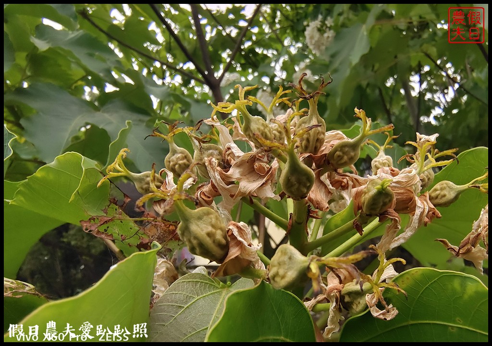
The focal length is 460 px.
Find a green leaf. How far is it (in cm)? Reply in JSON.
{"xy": [78, 116], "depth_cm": 27.7}
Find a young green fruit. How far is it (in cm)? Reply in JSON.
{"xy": [353, 144], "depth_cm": 15.0}
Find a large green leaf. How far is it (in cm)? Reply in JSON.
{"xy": [104, 301], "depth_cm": 12.4}
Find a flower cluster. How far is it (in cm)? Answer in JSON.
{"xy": [310, 195], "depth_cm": 15.1}
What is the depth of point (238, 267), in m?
0.14
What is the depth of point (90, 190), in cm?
18.0
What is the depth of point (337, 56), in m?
0.35
